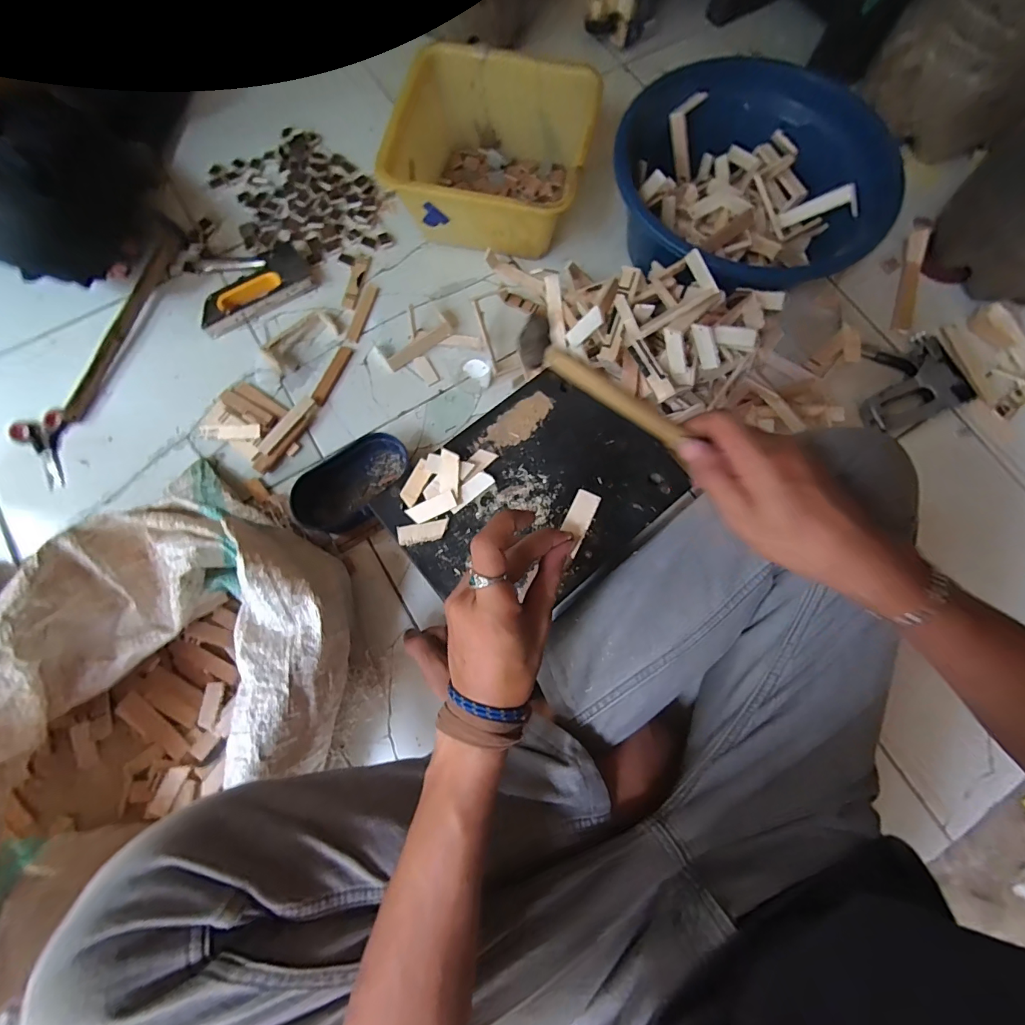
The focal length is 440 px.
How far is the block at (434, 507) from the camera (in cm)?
45.0
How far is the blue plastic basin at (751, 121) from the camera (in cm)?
61.6
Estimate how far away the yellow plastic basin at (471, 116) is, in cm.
65.9
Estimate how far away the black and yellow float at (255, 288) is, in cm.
65.8
